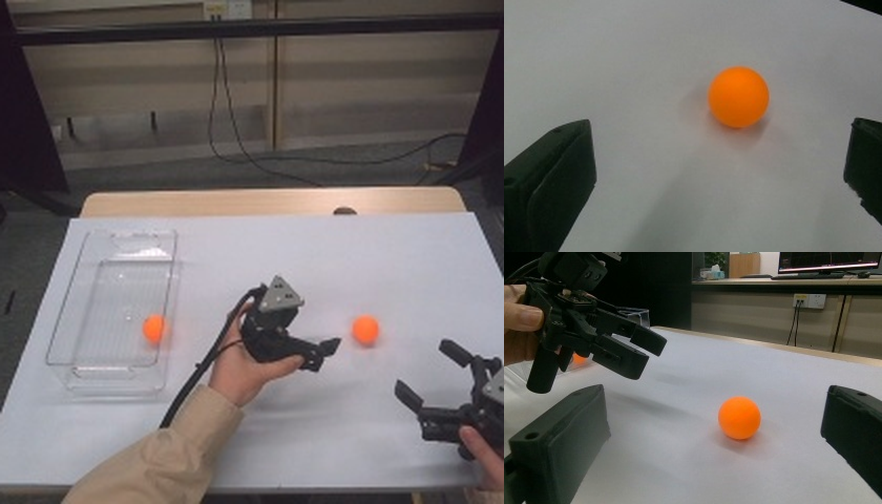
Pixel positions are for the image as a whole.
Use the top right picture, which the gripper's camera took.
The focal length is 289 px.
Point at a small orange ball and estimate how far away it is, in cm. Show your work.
Location: (738, 97)
Edge pixels: (738, 66), (738, 129)
Apparent size = 129 - 66 = 63 px
Real size ≈ 4.0 cm
Depth = focal length · real size / apparent size = 289 · 4.0 / 63 = 18.3 cm
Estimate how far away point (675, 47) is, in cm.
25.3
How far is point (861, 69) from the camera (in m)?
0.264
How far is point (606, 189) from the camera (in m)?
0.158
